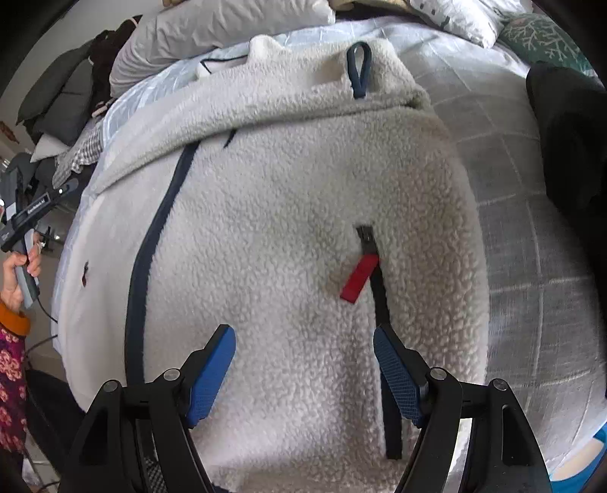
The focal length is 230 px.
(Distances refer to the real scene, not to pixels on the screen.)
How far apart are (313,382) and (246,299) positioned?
0.071 meters

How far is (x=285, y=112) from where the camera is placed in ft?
0.663

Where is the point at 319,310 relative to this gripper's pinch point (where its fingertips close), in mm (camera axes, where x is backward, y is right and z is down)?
(-16, 8, -7)

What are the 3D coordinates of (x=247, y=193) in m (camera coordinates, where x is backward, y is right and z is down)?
(-0.190, -0.048, -0.061)

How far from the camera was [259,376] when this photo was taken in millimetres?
135

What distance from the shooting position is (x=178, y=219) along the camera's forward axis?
0.644 feet

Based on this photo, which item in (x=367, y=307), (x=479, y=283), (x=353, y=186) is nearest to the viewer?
(x=479, y=283)

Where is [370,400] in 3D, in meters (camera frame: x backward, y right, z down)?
(-0.116, 0.039, 0.079)

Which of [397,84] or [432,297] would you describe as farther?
[397,84]

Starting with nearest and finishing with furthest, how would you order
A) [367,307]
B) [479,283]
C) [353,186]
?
[479,283] < [367,307] < [353,186]

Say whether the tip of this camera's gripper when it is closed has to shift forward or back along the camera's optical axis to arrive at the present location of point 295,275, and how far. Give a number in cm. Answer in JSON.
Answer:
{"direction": "forward", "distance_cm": 2.7}

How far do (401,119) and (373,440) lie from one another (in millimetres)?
242

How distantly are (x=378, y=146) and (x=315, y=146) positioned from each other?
0.055 meters

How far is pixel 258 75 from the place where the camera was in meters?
0.225

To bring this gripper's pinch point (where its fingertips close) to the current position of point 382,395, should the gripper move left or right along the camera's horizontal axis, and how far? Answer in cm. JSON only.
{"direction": "right", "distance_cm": 4.4}

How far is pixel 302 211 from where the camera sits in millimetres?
171

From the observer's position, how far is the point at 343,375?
12.9 cm

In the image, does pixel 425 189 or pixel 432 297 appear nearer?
pixel 432 297

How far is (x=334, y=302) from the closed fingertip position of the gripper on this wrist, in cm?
2.7

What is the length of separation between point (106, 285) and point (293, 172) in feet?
0.772

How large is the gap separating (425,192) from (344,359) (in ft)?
0.403

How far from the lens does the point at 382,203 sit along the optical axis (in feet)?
0.511

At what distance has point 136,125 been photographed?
290mm

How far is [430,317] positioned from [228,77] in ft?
1.205

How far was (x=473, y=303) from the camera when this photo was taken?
10.3 centimetres

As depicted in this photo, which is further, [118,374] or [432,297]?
[118,374]

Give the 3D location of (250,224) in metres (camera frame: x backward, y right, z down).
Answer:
(-0.178, -0.042, -0.031)
